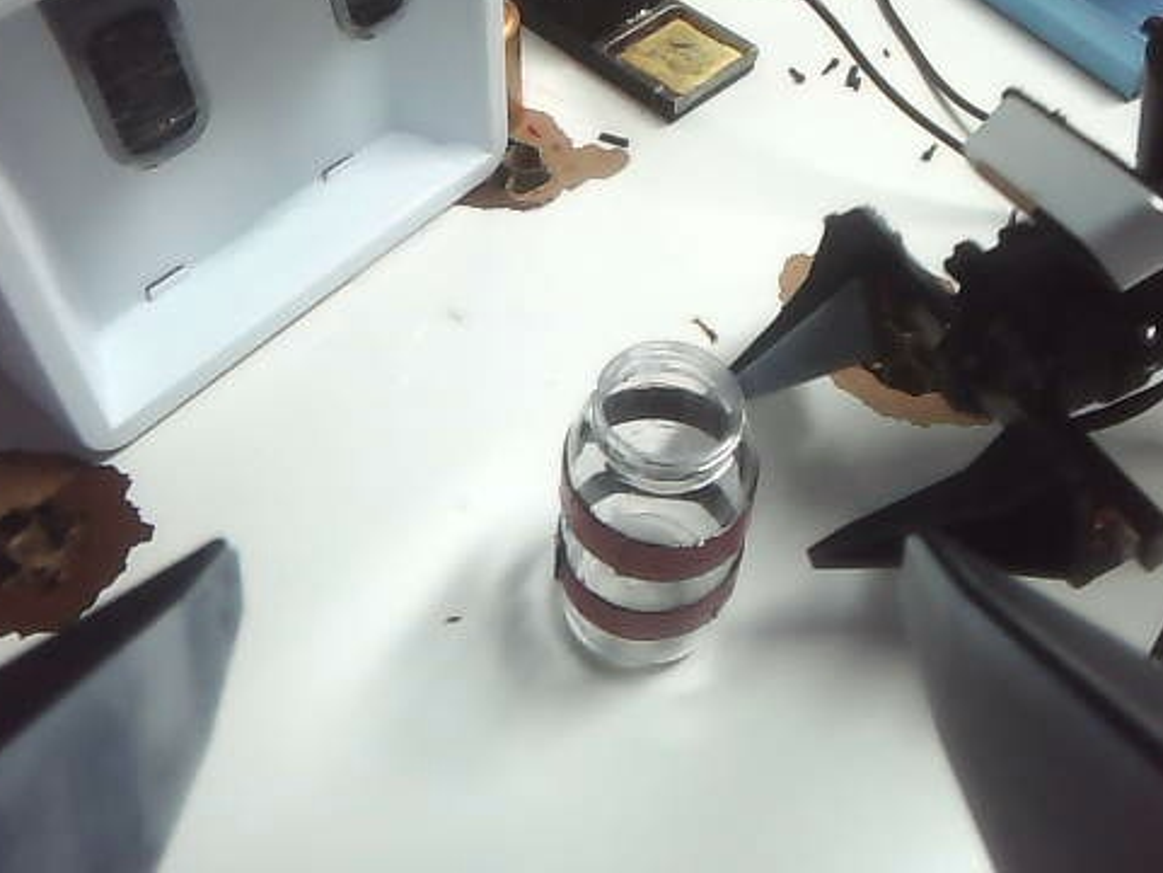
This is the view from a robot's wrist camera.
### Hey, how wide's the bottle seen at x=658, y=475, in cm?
~5.6 cm

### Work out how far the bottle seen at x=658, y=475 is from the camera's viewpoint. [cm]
~31.2 cm

